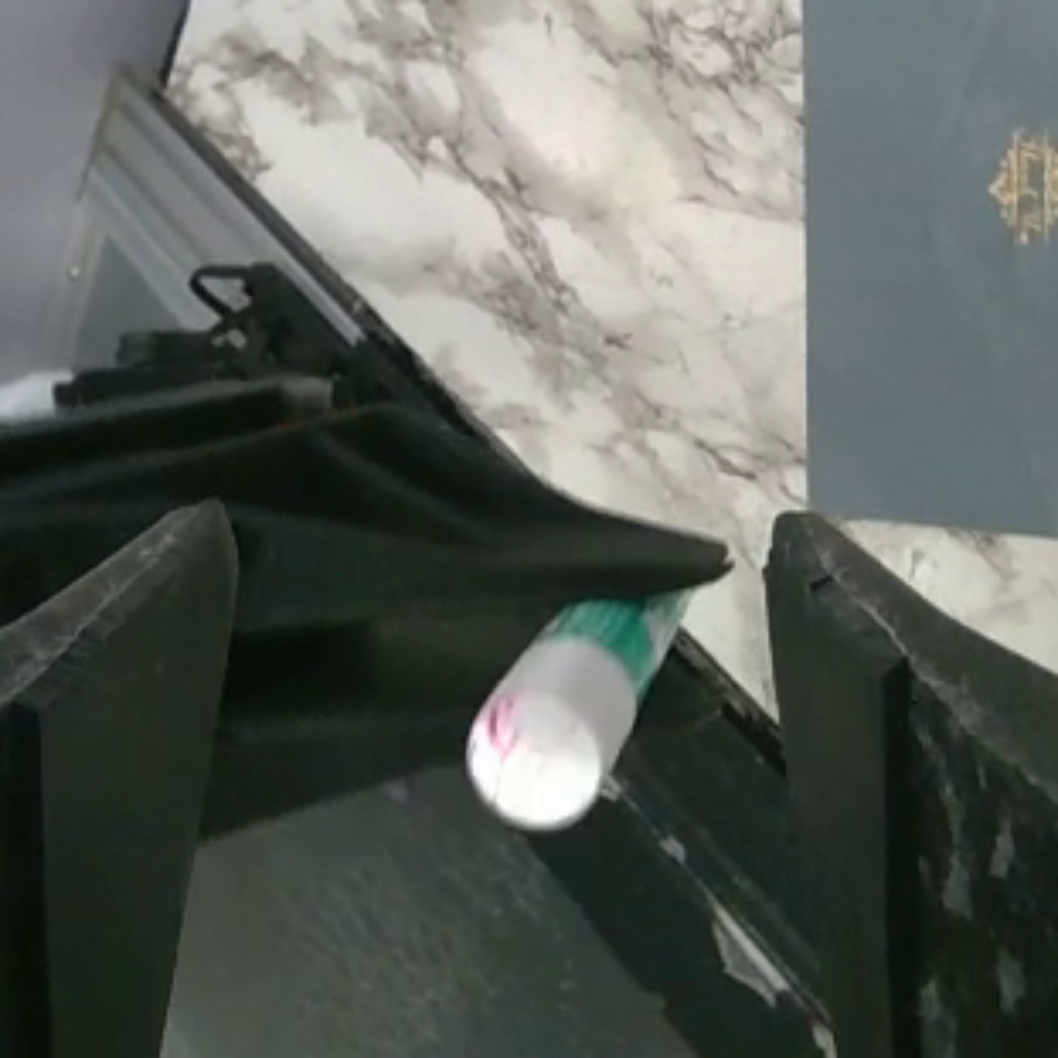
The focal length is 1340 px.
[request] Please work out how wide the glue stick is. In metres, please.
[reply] Approximately 0.021 m.
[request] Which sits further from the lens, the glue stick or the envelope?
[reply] The envelope is further.
